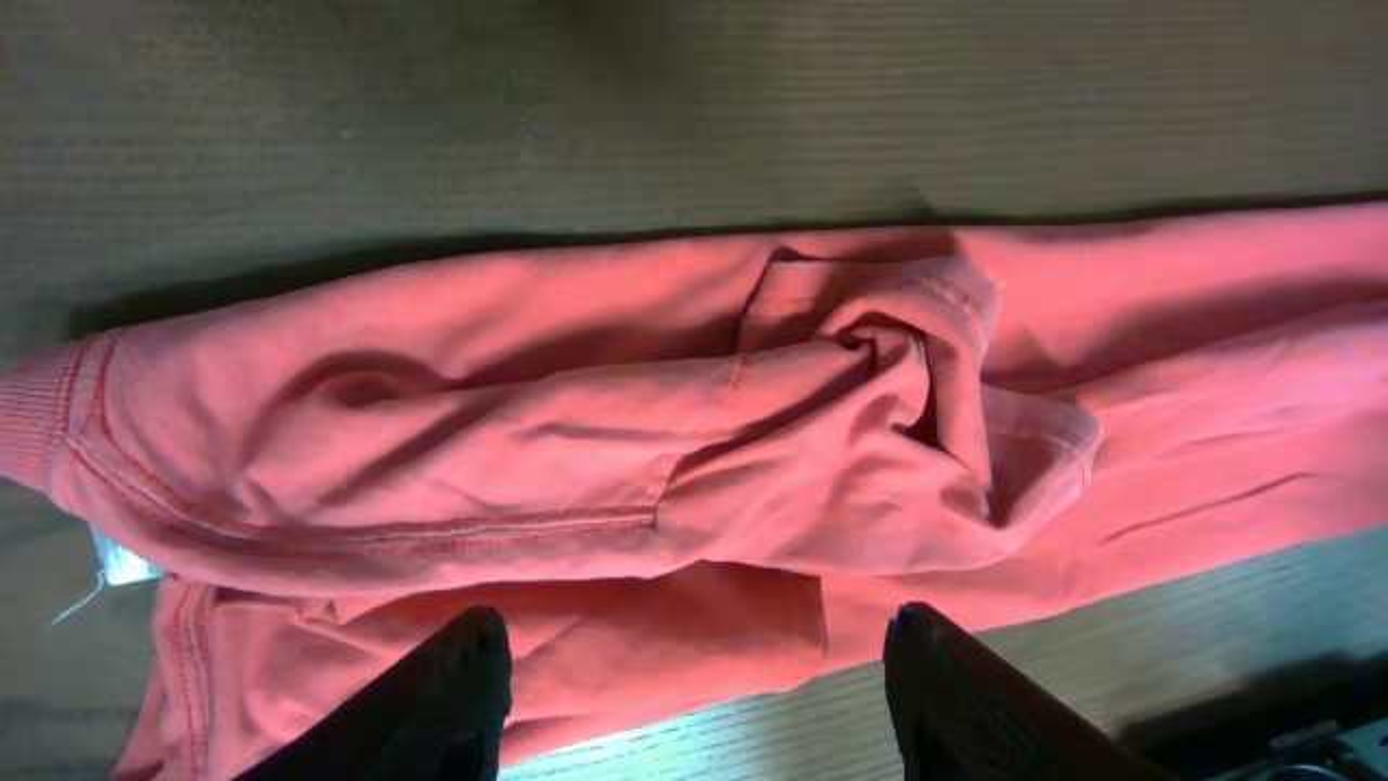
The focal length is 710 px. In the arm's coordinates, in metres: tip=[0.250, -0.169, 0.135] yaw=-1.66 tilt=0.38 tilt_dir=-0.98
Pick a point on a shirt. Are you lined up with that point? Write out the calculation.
Shirt: pixel (543, 454)
Spot straight below the gripper: (578, 425)
Gap right in the image: about -0.010 m
Gap up in the image: about -0.008 m
Image right, in the arm's axes = (cos(yaw), sin(yaw)) = (cos(-1.66), sin(-1.66)) = (-0.089, -0.996)
Image up, in the arm's axes = (-sin(yaw), cos(yaw)) = (0.996, -0.089)
Move = gap right * image right + gap up * image up = -0.010 * (-0.089, -0.996) + (-0.008) * (0.996, -0.089) = (-0.007, 0.011) m
Target = tip + move = (0.250, -0.169) + (-0.007, 0.011) = (0.243, -0.158) m
Distance to move = sqrt((-0.007)^2 + 0.011^2) = 0.013 m
Lined up (within 0.02 m)? 0.013 < 0.02, so yes
